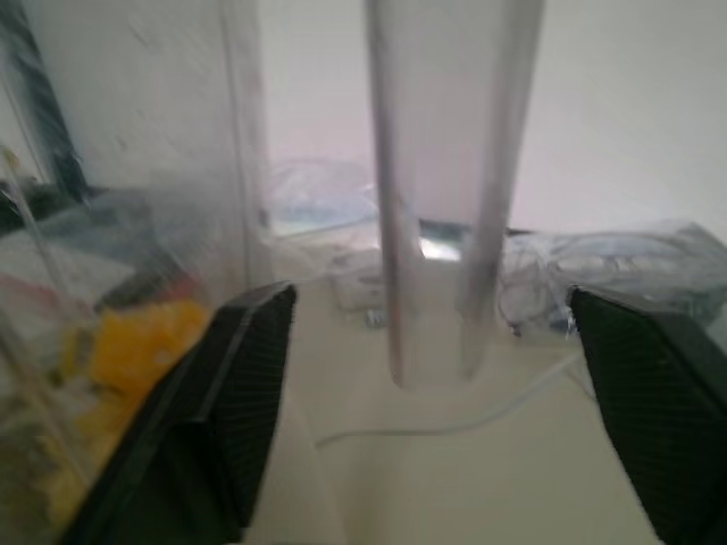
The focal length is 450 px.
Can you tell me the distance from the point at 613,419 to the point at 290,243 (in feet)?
1.27

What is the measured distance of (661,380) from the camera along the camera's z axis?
67mm

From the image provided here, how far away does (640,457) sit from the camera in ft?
0.24

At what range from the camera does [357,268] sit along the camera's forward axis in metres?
0.43

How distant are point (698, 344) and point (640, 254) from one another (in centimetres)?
39.4

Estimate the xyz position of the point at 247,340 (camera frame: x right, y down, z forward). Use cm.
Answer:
(-1.7, 1.1, 7.0)

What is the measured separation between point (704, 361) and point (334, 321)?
1.057ft

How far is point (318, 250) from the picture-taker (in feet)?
1.45

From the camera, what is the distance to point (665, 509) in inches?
2.65

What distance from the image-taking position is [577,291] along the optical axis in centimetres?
9.6

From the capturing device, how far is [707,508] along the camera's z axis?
63 mm

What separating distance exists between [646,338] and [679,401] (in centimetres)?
1.1

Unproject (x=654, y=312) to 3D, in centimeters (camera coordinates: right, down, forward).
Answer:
(5.0, 0.7, 7.5)

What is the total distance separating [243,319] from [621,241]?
17.40 inches

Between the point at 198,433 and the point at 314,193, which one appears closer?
the point at 198,433

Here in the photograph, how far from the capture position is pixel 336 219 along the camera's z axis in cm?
47.5

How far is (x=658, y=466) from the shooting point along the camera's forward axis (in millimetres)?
68

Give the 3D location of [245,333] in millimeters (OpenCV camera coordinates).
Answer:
(-17, 10, 70)
